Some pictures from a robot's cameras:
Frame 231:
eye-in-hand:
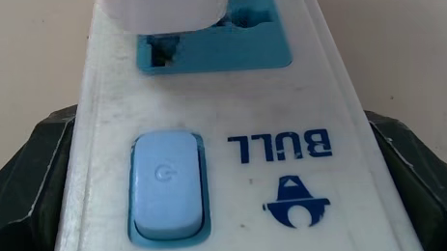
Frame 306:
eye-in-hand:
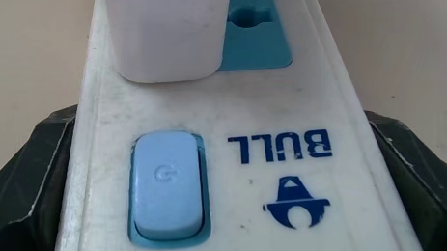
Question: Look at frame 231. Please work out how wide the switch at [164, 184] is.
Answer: I'd estimate 12 mm.

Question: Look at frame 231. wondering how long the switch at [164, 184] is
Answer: It's about 19 mm long.

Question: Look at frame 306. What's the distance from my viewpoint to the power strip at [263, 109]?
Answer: Roughly 76 mm from the viewpoint.

